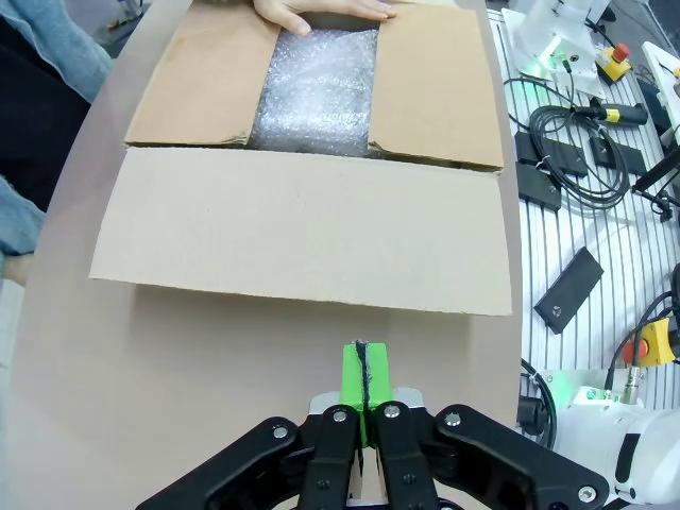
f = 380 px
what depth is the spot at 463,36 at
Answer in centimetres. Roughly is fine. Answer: 36 cm
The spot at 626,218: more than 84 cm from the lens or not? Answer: no
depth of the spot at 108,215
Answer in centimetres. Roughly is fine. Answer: 28 cm
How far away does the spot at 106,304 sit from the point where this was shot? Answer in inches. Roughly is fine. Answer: 14 in
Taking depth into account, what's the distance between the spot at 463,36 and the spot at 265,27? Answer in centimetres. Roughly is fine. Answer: 22 cm
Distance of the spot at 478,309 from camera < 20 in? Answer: yes
